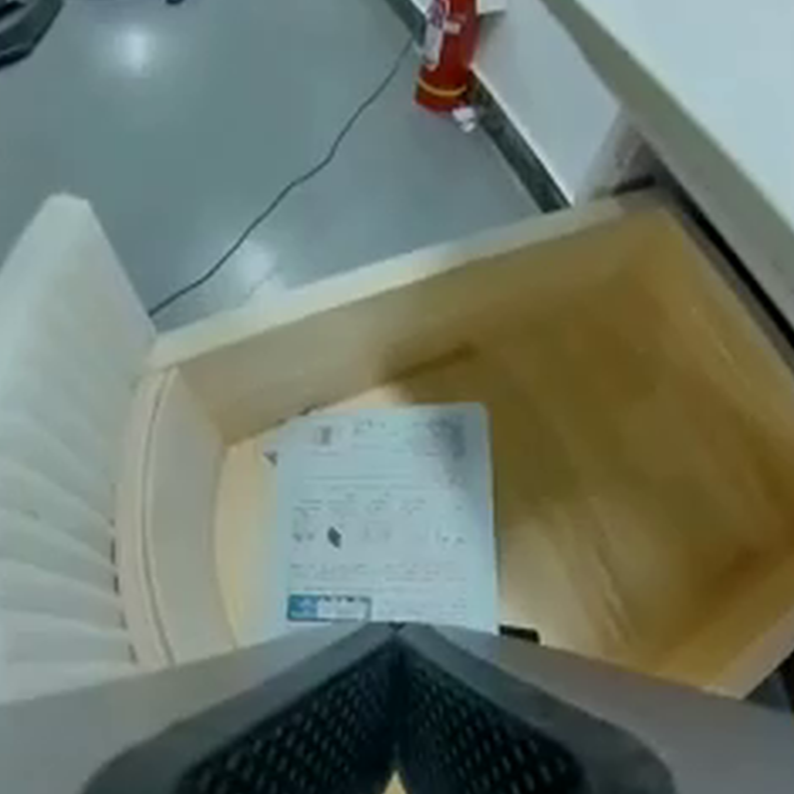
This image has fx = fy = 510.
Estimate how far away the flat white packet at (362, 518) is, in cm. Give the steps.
Physical size ≈ 12.2 cm
Opposite edges: (277, 520), (493, 516)
Apparent size = √((493 - 277)² + (520 - 516)²) = 216 px
Distance from the camera = focal length · physical size / apparent size = 510 · 12.2 / 216 = 28.8 cm
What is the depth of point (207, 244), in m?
1.067
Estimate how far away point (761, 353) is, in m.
0.235
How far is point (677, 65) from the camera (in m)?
0.089
